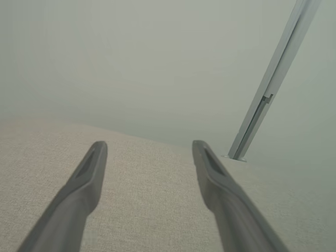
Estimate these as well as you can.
Question: What's the distance to point (x=10, y=218) from the camera position? Report lengths in centimetres. Tell me briefly.
Answer: Somewhere near 22.8 cm.

Question: What's the distance to point (x=114, y=33) from the camera position? Report lengths in centimetres. Tell me briefly.
Answer: Somewhere near 64.7 cm.

Question: What's the distance to point (x=295, y=69) from the camera position? Report lengths in centimetres. Tell me briefly.
Answer: Somewhere near 74.5 cm.

Question: What's the distance to point (x=260, y=197) from the camera position? Report lengths in centimetres. Tell me briefly.
Answer: Somewhere near 39.4 cm.

Question: What's the distance to point (x=296, y=197) from the camera position? Report lengths in centimetres. Tell me briefly.
Answer: Somewhere near 43.2 cm.

Question: What's the distance to point (x=217, y=89) from the camera position? Report lengths in centimetres. Tell me briefly.
Answer: Somewhere near 74.4 cm.

